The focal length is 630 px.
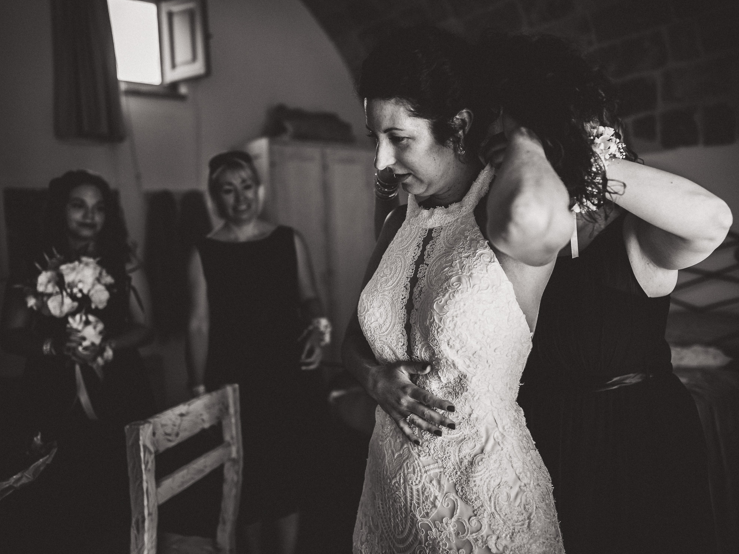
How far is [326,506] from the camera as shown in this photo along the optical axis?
3.73 m

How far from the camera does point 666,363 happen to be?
5.17ft

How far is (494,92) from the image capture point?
4.10 feet

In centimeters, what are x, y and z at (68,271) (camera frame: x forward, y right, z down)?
(247, -118, -2)

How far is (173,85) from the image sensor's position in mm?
5113

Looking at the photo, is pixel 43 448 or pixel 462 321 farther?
pixel 43 448

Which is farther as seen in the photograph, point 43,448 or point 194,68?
point 194,68

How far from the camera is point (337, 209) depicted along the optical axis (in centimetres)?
563

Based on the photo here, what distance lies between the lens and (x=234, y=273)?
301 cm

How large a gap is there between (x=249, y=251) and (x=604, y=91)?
2130 millimetres

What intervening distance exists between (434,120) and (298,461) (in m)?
1.97

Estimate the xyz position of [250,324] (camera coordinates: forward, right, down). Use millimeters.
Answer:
(2967, -561, 225)

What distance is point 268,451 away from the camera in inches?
110

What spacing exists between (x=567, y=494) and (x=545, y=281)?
1.91 feet

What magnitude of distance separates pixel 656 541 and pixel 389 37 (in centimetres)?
130

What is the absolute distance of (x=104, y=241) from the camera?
9.71 ft

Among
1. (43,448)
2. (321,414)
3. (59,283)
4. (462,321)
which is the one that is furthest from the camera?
(321,414)

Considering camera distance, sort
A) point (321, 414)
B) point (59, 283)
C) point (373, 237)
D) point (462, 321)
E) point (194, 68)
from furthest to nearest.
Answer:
point (373, 237) → point (194, 68) → point (321, 414) → point (59, 283) → point (462, 321)

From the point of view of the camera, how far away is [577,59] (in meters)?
1.19

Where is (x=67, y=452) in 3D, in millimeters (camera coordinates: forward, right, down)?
(1987, -945, 550)

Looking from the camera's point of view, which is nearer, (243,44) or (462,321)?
(462,321)

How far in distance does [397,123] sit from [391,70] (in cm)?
11

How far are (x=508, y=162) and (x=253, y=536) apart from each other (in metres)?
2.28
